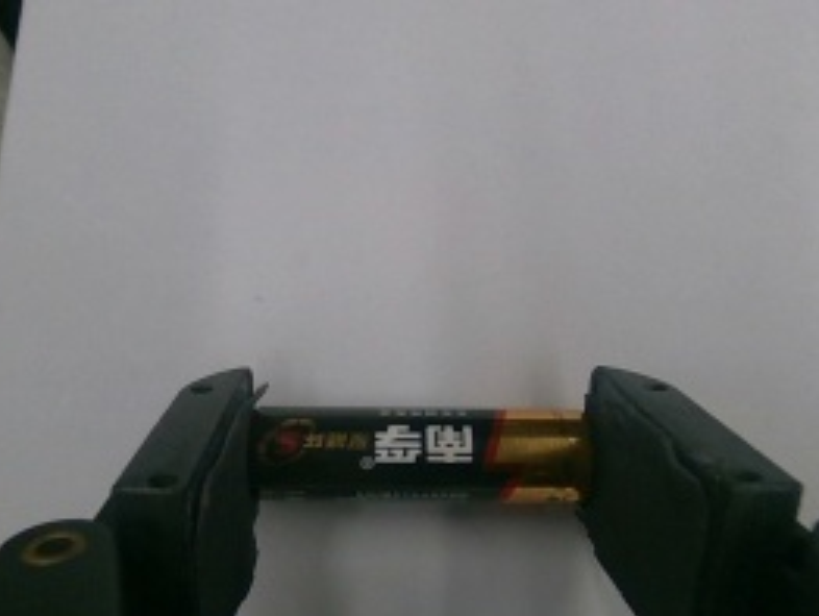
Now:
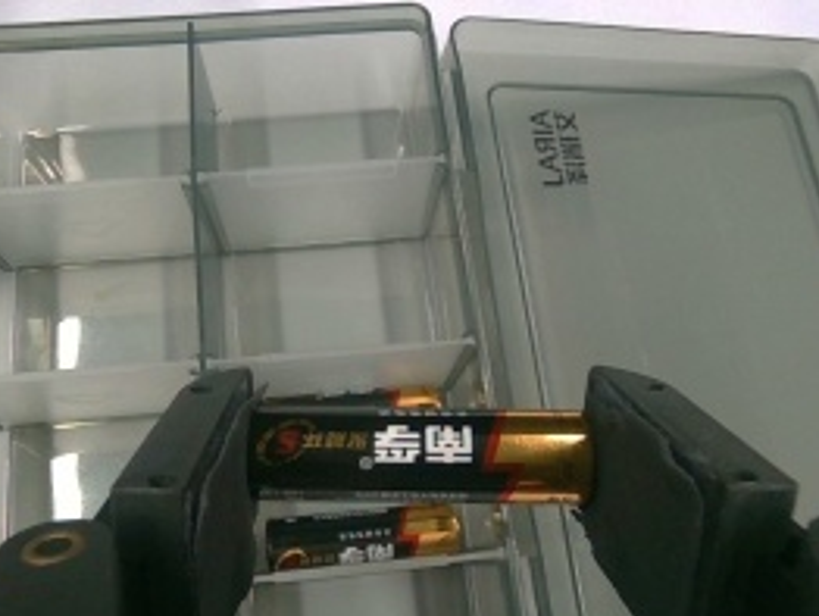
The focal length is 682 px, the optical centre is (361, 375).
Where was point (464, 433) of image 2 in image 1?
moved
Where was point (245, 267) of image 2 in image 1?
out of view
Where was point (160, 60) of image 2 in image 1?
out of view
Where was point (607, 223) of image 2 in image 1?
out of view
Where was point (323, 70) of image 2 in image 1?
out of view
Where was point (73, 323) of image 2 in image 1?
out of view
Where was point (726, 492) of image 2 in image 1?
on the gripper
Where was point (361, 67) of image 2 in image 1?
out of view
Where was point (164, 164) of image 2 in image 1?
out of view
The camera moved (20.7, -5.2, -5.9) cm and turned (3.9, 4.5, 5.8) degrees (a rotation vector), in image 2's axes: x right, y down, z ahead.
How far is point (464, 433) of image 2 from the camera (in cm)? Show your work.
Same point in image 1: it moved, so can't triangulate
Estimated depth ≈ 8.2 cm
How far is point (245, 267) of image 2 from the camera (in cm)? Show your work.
Same point in image 1: out of view, so can't triangulate
Estimated depth ≈ 20.5 cm
